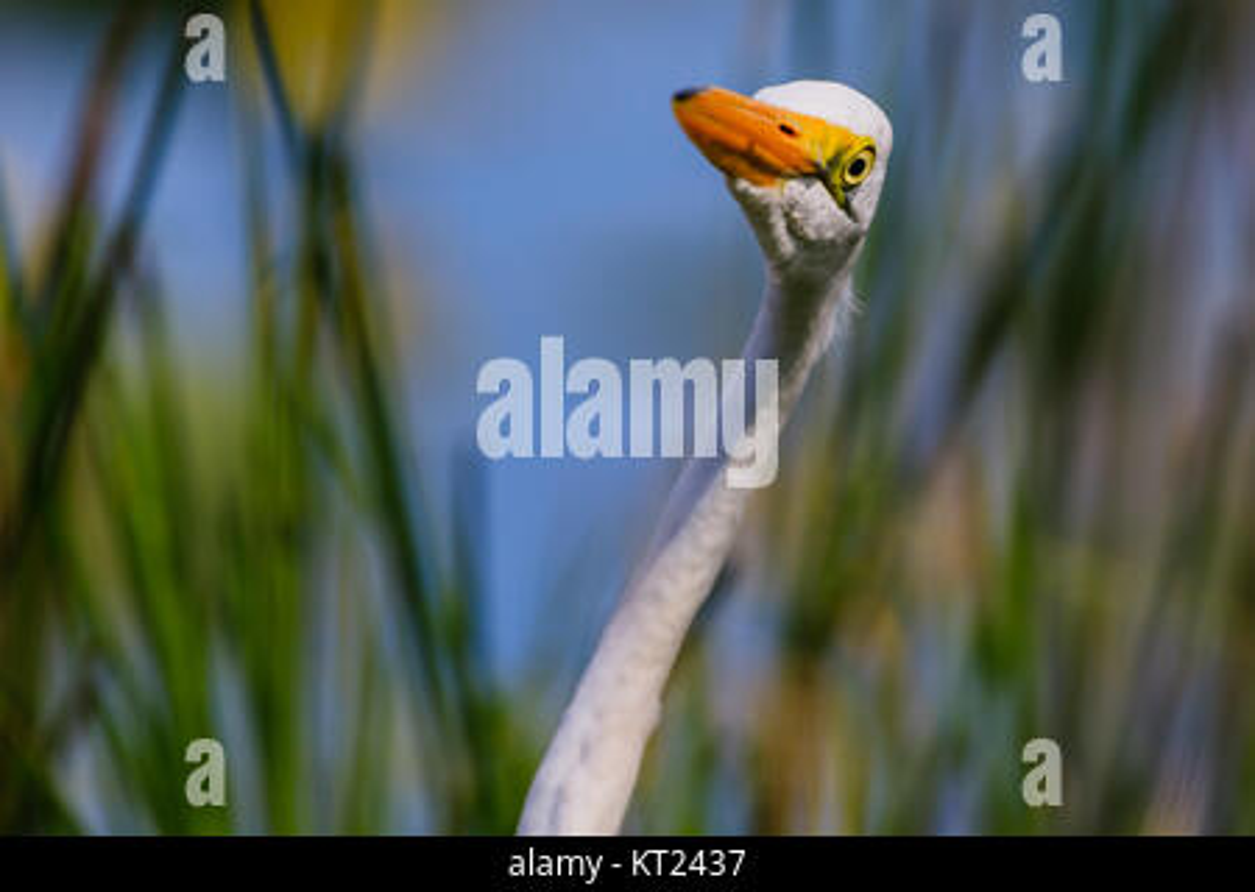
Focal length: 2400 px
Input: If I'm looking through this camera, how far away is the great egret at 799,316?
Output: 0.731 meters
